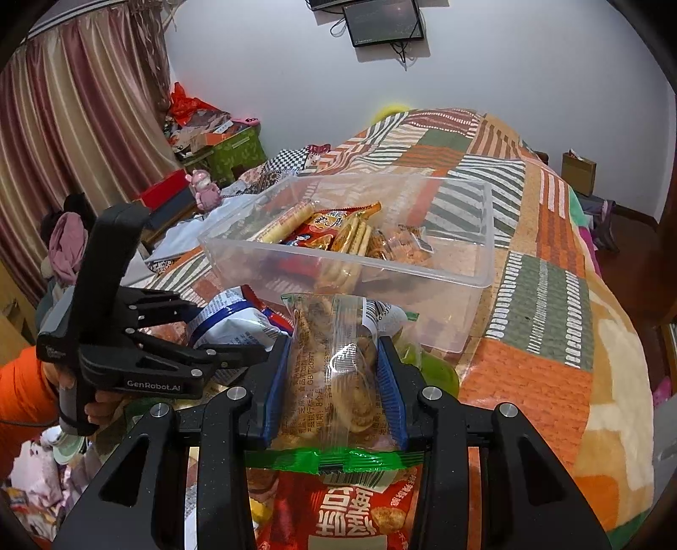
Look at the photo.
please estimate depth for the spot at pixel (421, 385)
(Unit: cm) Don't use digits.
eight centimetres

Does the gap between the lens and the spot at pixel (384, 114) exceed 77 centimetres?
yes

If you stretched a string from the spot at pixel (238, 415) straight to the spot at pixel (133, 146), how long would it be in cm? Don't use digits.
one hundred ninety-nine centimetres

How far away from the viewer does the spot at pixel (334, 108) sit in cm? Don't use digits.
one hundred thirty-eight centimetres

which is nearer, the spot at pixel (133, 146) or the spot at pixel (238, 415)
the spot at pixel (238, 415)

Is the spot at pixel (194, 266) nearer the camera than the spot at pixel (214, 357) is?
no

